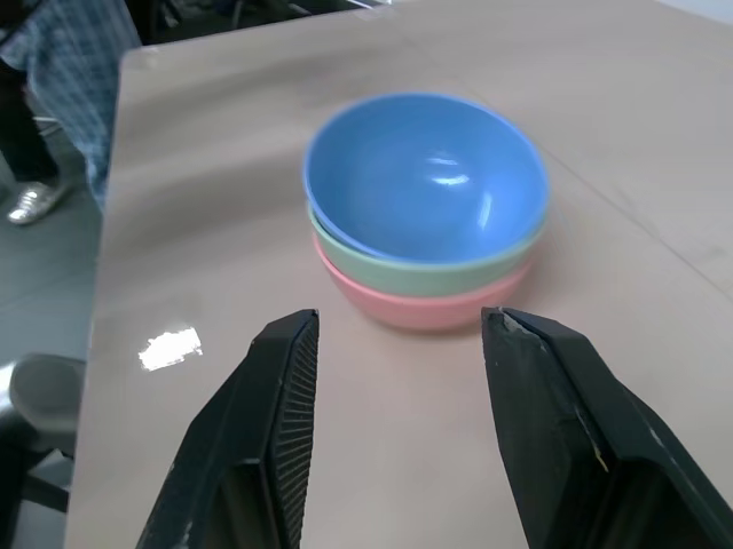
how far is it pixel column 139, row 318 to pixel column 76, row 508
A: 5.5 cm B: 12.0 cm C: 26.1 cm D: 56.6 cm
B
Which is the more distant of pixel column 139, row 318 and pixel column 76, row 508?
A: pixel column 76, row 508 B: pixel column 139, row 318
B
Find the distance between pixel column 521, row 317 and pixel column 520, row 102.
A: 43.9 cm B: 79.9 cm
A
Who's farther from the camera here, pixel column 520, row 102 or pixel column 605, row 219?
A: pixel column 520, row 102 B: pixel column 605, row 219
A
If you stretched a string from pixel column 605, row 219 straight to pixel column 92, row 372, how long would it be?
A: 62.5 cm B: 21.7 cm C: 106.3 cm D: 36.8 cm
D
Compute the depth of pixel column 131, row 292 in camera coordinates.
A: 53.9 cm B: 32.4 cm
B
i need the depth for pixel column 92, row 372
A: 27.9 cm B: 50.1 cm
A
